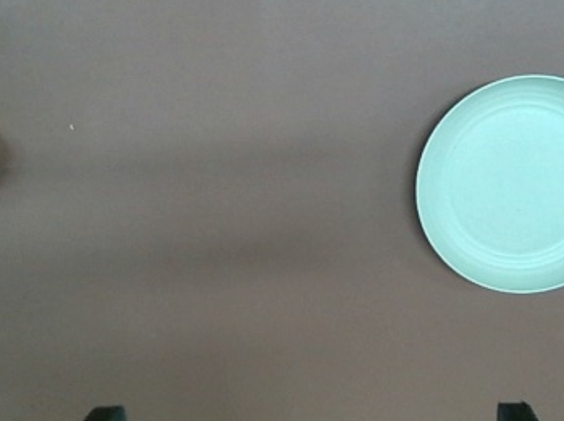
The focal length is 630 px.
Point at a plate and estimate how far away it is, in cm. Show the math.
Location: (529, 181)
Edges: (528, 76), (528, 292)
Size in pixels = 292 − 76 = 216 px
Actual size ≈ 22.4 cm
Distance = focal length × actual size / size in pixels = 630 × 22.4 / 216 = 65.3 cm
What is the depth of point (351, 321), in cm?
69.1
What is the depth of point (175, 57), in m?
0.631
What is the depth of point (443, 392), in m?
0.707
